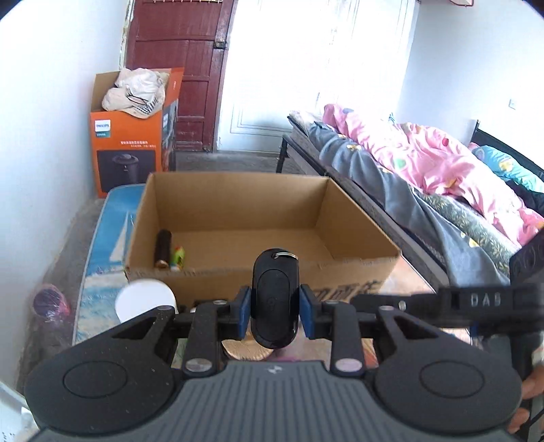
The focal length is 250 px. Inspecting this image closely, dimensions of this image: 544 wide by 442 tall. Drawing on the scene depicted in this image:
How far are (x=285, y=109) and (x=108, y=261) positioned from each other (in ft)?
6.613

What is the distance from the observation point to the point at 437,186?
0.668 meters

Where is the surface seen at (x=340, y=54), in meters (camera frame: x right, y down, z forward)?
(0.581, -1.560, 1.768)

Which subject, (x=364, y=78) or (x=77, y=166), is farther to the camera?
(x=364, y=78)

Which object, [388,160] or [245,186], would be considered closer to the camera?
[245,186]

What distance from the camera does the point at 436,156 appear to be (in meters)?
0.976

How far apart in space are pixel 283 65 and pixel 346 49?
2.066ft

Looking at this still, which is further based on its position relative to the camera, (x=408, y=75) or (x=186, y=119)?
(x=408, y=75)

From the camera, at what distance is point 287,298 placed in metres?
0.132

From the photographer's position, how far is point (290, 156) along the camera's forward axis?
1487 millimetres

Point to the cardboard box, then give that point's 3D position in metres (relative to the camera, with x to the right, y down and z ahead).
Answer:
[360, 262], at (0.094, 0.032, 0.263)

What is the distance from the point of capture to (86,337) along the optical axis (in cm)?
22.7

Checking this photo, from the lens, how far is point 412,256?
53.5 centimetres

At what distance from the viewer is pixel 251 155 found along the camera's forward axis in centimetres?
211.9

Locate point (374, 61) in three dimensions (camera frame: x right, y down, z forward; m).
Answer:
(0.958, -1.624, 1.874)

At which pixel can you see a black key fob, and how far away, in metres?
(275, 299), 0.131 metres

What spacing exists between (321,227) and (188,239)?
0.796 ft

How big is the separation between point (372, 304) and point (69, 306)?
3.232ft

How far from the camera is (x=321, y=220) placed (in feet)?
1.562
